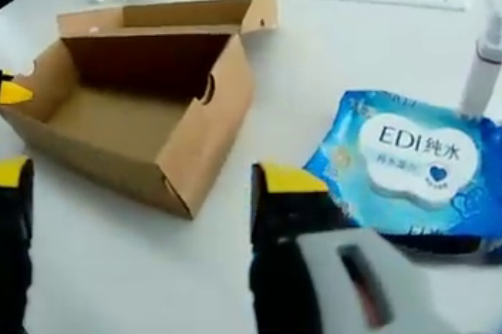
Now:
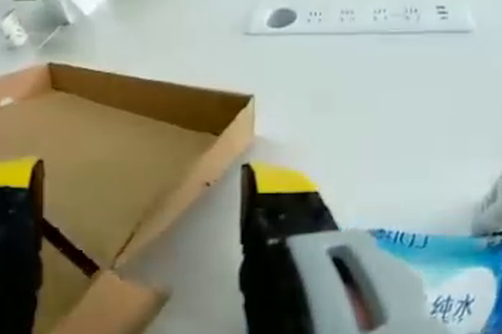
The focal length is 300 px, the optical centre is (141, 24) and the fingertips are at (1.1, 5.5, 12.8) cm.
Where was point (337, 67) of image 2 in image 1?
[363, 21]
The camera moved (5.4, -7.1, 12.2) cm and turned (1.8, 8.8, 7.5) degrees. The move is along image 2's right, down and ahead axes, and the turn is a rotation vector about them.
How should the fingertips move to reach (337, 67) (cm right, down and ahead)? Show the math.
Match in image 1: (363, 21)
Lens distortion: too large to triangulate
Depth ≈ 24.7 cm
Right of the camera ≈ 19.3 cm
Down from the camera ≈ 4.2 cm
Offset = (right, down, depth) − fingertips = (19.3, 4.2, 24.7) − (1.1, 5.5, 12.8) = (18.2, -1.3, 11.9) cm
Between the fingers? no
